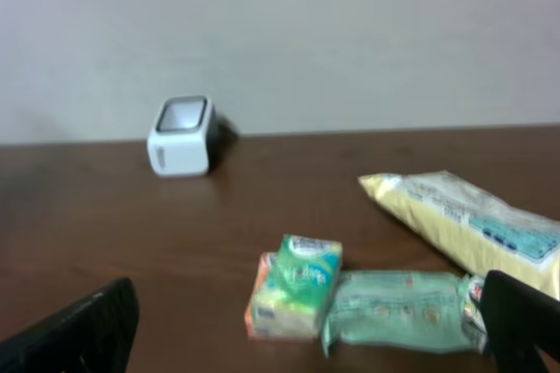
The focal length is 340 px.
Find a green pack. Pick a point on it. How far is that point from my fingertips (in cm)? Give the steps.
Where the fingertips would meet: pixel (303, 308), depth: about 9.5 cm
Green pack: pixel (299, 275), depth: about 25.4 cm
Forward = object depth - fingertip depth = 25.4 - 9.5 = 15.9 cm
Right of the fingertips: about -0.3 cm
Down from the fingertips: about 3.3 cm
Total distance = sqrt(forward^2 + right^2 + down^2) = sqrt(15.9^2 + (-0.3)^2 + 3.3^2) = 16.2 cm
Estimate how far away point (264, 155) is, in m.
0.555
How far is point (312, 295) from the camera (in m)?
0.240
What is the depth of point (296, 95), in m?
0.586
